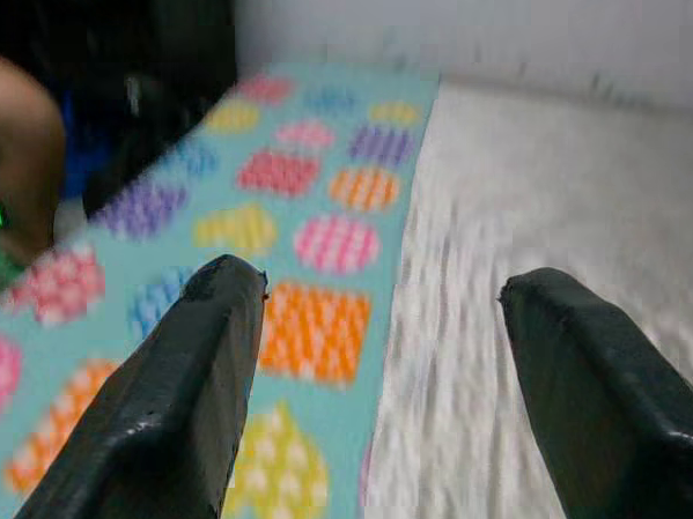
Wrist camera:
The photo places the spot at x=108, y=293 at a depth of 0.59 metres.
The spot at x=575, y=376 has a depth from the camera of 0.07 metres.
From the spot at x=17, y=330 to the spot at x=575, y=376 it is 0.62 metres.
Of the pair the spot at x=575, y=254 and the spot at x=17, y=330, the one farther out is the spot at x=575, y=254.
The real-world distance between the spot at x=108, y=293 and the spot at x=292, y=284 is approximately 0.23 metres.
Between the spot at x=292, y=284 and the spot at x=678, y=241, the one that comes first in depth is the spot at x=292, y=284.
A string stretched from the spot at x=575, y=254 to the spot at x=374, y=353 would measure 0.38 metres.
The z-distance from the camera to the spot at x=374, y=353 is 0.54 metres.
